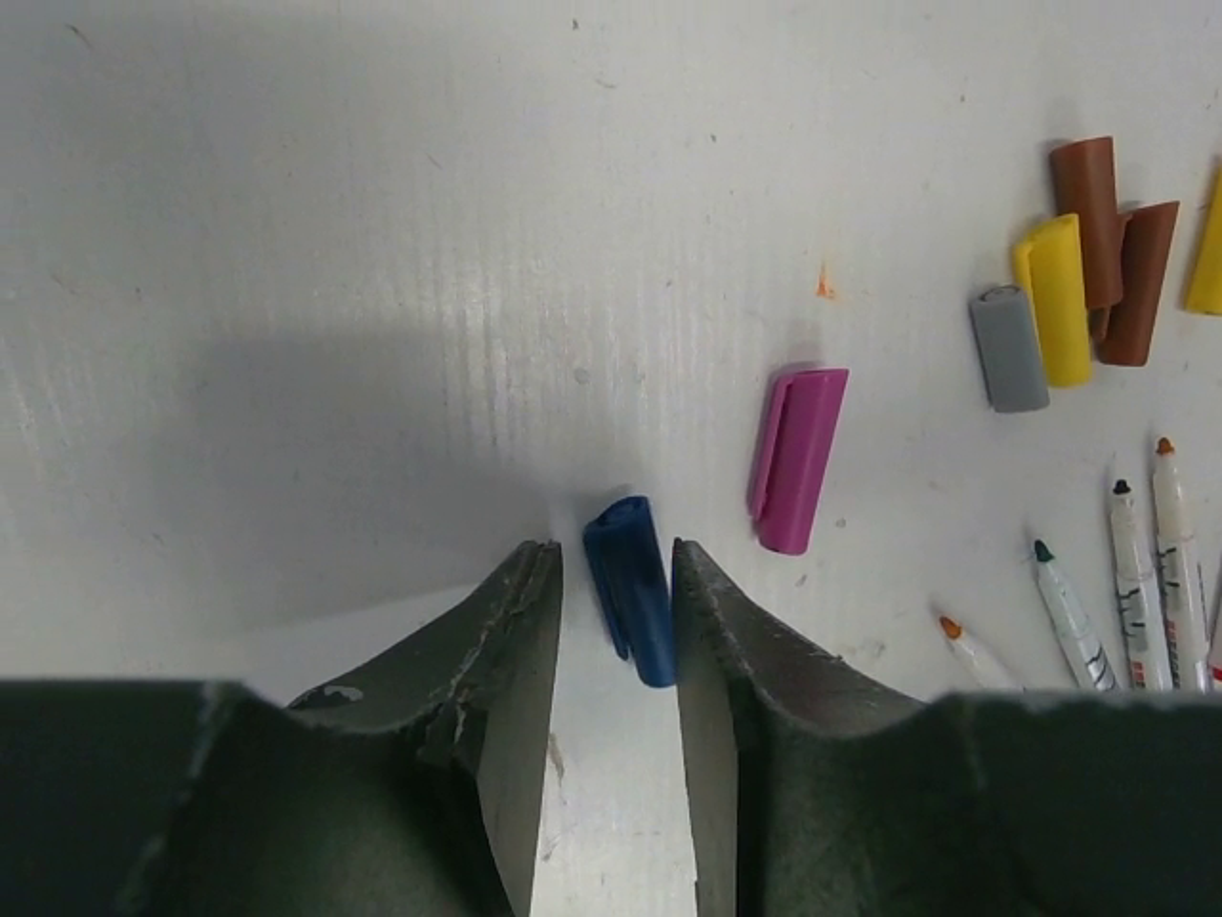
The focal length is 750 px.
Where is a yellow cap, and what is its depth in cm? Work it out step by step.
Location: (1051, 253)
Edge pixels: (1044, 224), (1059, 386)
Size in pixels = √((1059 - 1044)² + (386 - 224)²) = 163 px
Actual size ≈ 4.1 cm
Distance = focal length × actual size / size in pixels = 750 × 4.1 / 163 = 18.9 cm
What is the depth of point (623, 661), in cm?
16.6
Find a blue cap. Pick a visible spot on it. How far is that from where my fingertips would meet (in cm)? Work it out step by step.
Where the fingertips would meet: pixel (612, 557), depth ≈ 14.9 cm
Blue cap: pixel (621, 539), depth ≈ 14.9 cm
Ahead = object depth - fingertip depth = 14.9 - 14.9 = 0.0 cm
Right of the fingertips ≈ 0.2 cm
Down from the fingertips ≈ -0.3 cm
Total distance = √(ahead² + right² + down²) = √(0.0² + 0.2² + (-0.3)²) = 0.4 cm
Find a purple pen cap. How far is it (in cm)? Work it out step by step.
Location: (804, 409)
Edge pixels: (771, 548), (813, 370)
Size in pixels = √((813 - 771)² + (548 - 370)²) = 183 px
Actual size ≈ 4.0 cm
Distance = focal length × actual size / size in pixels = 750 × 4.0 / 183 = 16.4 cm
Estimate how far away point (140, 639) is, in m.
0.13
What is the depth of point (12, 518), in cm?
11.7
